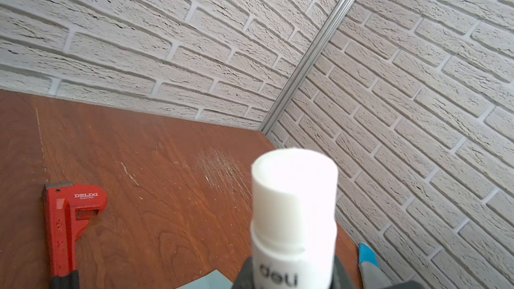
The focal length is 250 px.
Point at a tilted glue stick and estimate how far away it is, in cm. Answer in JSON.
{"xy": [294, 220], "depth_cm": 6.2}
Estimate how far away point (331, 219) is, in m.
0.068
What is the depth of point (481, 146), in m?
0.589
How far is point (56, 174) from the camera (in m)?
0.337
